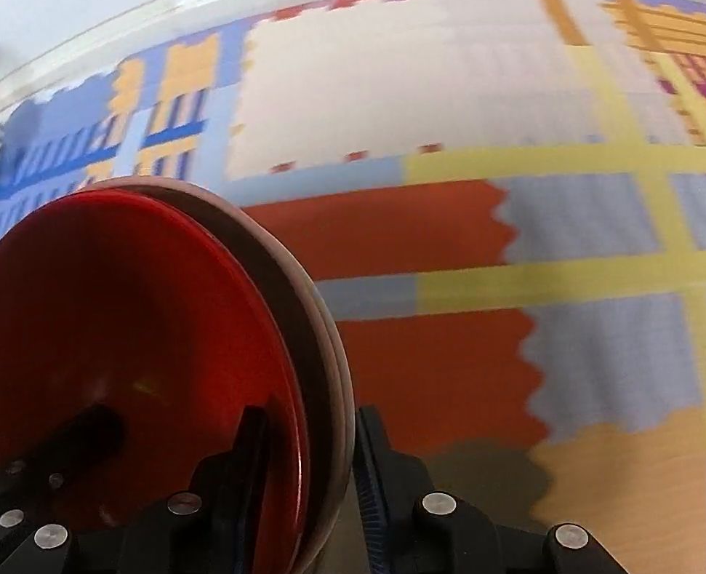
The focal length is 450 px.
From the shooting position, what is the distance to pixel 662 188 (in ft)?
0.787

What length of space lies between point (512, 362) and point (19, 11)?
56.3cm

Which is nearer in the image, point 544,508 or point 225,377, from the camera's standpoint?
point 225,377

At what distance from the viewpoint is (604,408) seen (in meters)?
0.195

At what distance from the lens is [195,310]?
0.133 metres

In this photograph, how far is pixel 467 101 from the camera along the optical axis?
0.294m

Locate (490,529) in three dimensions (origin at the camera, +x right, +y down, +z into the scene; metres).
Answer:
(0.026, 0.043, 0.069)

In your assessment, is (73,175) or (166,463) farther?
(73,175)

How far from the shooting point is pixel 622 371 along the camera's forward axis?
0.201m

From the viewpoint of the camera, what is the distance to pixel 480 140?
278mm

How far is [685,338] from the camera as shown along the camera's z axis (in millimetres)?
200

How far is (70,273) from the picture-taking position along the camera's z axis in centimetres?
12.4

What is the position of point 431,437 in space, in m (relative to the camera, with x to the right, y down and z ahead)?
(0.039, 0.072, 0.206)

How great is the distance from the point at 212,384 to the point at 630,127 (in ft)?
1.028

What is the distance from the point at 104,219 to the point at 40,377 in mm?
64

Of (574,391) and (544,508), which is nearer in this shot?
(544,508)

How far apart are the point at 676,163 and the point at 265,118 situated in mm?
307

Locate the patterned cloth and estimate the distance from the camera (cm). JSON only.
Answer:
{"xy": [630, 263], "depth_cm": 22.4}
